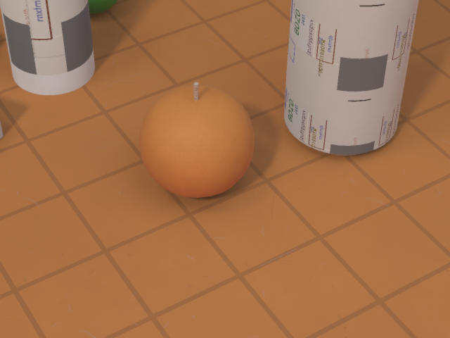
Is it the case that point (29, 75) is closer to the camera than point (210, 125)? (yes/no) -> No.
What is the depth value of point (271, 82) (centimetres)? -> 58.9 cm.
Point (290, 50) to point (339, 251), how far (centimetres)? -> 11.2 cm.
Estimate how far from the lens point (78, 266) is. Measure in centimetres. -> 48.0 cm.
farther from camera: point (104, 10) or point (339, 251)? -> Point (104, 10).
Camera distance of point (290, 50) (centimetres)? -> 51.8 cm.
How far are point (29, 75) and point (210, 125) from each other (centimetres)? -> 14.5 cm.
